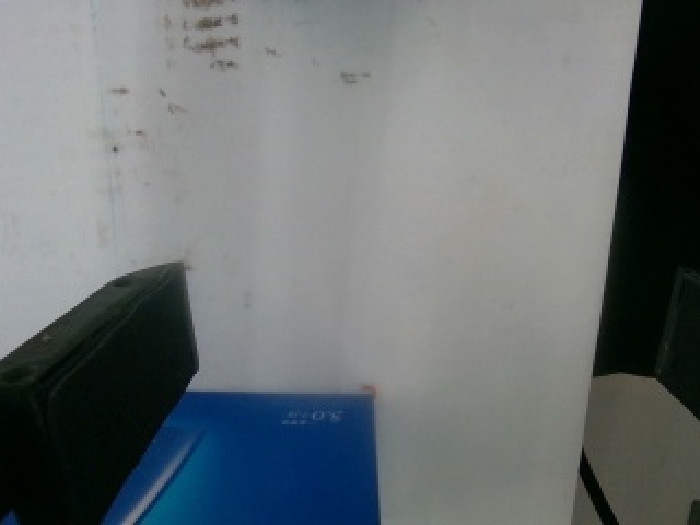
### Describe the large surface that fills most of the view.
A pale, whitish surface with brown marks.

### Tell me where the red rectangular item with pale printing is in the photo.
The rectangular item with pale printing is blue, not red, and it is at the bottom, left of center.

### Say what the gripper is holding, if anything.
Nothing visible between its jaws.

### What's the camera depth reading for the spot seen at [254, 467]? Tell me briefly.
Depth: 23.3 cm.

